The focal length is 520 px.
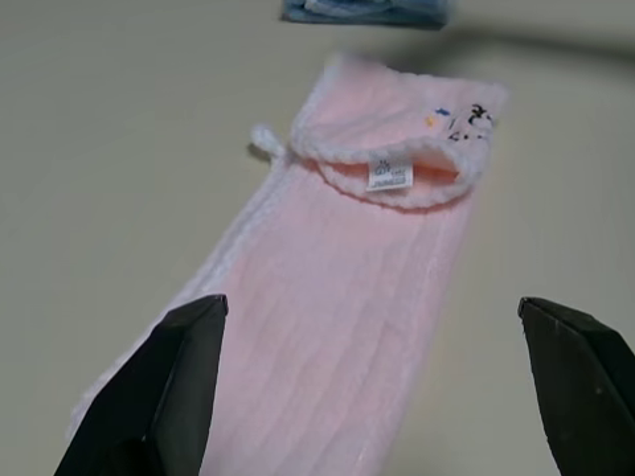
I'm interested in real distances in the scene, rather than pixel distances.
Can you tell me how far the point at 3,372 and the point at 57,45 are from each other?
40.1 cm

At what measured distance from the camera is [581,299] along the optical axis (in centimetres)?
26.1

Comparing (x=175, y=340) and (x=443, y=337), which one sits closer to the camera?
(x=175, y=340)

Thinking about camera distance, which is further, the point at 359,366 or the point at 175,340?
the point at 359,366

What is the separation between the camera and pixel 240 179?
13.68 inches

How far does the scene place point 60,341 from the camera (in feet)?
0.839

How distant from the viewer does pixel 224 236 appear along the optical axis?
307mm

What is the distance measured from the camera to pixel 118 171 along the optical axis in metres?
0.361

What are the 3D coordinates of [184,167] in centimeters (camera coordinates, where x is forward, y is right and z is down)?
(36.1, -9.1, -4.8)

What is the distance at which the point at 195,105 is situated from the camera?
0.425 m

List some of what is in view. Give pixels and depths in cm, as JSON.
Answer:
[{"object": "beige table", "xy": [48, 164], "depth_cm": 37.3}]

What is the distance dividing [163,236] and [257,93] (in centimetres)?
17.7

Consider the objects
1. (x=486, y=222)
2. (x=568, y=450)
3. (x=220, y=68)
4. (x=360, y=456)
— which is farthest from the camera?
(x=220, y=68)

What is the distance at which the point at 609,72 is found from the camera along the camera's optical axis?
43.6 centimetres

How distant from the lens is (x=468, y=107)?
0.349 metres

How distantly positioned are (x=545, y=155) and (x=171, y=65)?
33.0 cm

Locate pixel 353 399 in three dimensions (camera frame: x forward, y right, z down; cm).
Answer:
(22.1, 1.6, 6.9)

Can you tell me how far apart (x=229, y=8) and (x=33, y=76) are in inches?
8.58
